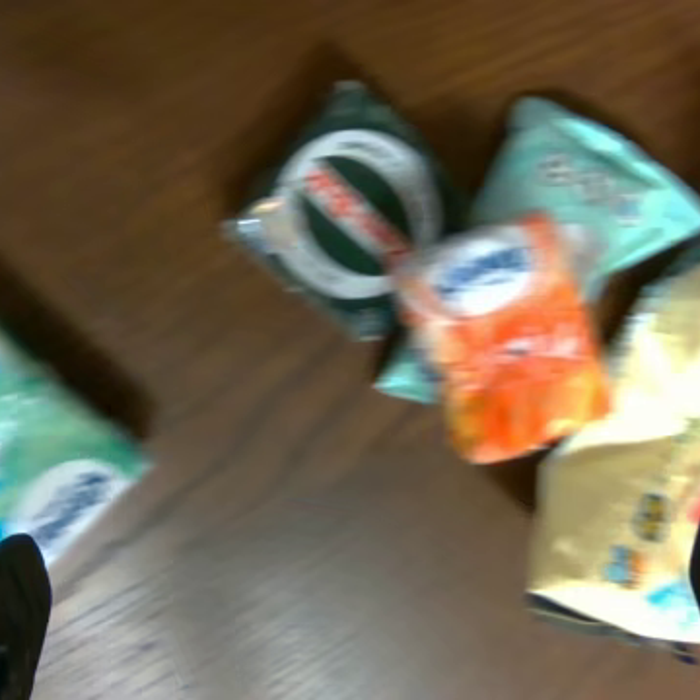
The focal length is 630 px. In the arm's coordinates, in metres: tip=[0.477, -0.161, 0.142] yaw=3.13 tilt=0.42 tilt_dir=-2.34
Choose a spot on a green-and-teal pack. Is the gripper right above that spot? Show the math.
Green-and-teal pack: pixel (356, 203)
Where the gripper would land: (242, 392)
Offset right in the image ≈ 0.036 m
Offset up in the image ≈ 0.067 m
Image right, in the arm's axes = (cos(yaw), sin(yaw)) = (cos(3.13), sin(3.13)) = (-1.000, 0.012)
Image up, in the arm's axes = (-sin(yaw), cos(yaw)) = (-0.012, -1.000)
Move = offset right × image right + offset up × image up = 0.036 × (-1.000, 0.012) + 0.067 × (-0.012, -1.000) = (-0.037, -0.067) m
Goal = tip + move = (0.477, -0.161) + (-0.037, -0.067) = (0.440, -0.228) m
Length of the move = √((-0.037)² + (-0.067)²) = 0.077 m
Lined up (within 0.02 m)? 0.077 ≥ 0.02, so no
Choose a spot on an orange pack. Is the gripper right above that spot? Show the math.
Orange pack: pixel (496, 314)
Where the gripper would land: (242, 392)
Offset right in the image ≈ 0.074 m
Offset up in the image ≈ 0.032 m
Image right, in the arm's axes = (cos(yaw), sin(yaw)) = (cos(3.13), sin(3.13)) = (-1.000, 0.012)
Image up, in the arm's axes = (-sin(yaw), cos(yaw)) = (-0.012, -1.000)
Move = offset right × image right + offset up × image up = 0.074 × (-1.000, 0.012) + 0.032 × (-0.012, -1.000) = (-0.074, -0.031) m
Goal = tip + move = (0.477, -0.161) + (-0.074, -0.031) = (0.403, -0.192) m
Length of the move = √((-0.074)² + (-0.031)²) = 0.080 m
Lined up (within 0.02 m)? 0.080 ≥ 0.02, so no
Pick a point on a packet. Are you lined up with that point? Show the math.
Packet: pixel (20, 465)
Where the gripper would land: (242, 392)
Offset right in the image ≈ -0.070 m
Offset up in the image ≈ -0.013 m
Image right, in the arm's axes = (cos(yaw), sin(yaw)) = (cos(3.13), sin(3.13)) = (-1.000, 0.012)
Image up, in the arm's axes = (-sin(yaw), cos(yaw)) = (-0.012, -1.000)
Move = offset right × image right + offset up × image up = -0.070 × (-1.000, 0.012) + (-0.013) × (-0.012, -1.000) = (0.070, 0.012) m
Goal = tip + move = (0.477, -0.161) + (0.070, 0.012) = (0.547, -0.149) m
Length of the move = √(0.070² + 0.012²) = 0.071 m
Lined up (within 0.02 m)? 0.071 ≥ 0.02, so no
